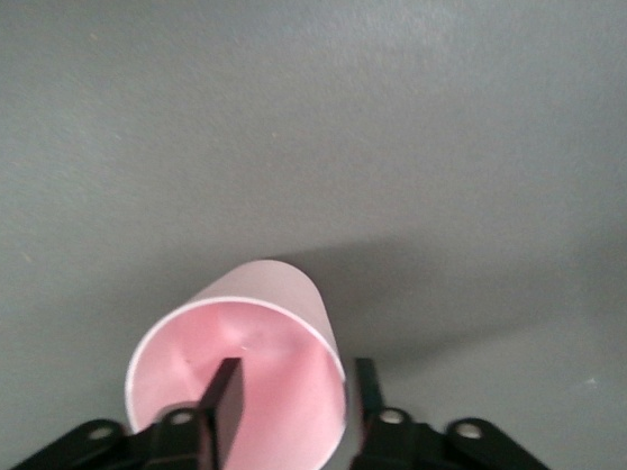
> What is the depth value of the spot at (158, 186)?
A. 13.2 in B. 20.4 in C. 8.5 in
C. 8.5 in
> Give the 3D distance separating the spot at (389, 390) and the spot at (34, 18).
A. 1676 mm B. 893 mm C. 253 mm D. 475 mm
C. 253 mm
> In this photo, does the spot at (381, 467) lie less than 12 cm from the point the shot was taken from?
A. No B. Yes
B. Yes
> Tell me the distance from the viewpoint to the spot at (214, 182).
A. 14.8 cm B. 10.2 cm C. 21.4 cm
C. 21.4 cm
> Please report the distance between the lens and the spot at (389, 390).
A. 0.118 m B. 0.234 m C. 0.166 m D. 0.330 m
B. 0.234 m
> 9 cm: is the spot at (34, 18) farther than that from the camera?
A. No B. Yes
B. Yes
